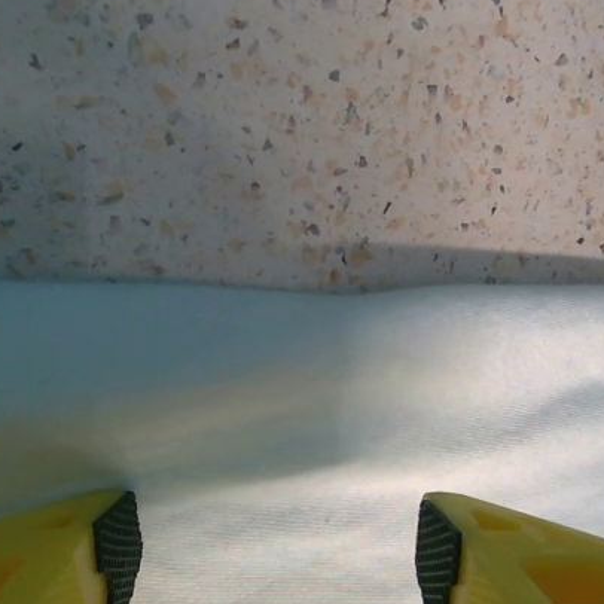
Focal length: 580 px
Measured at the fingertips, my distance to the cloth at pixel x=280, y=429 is 1.6 centimeters.
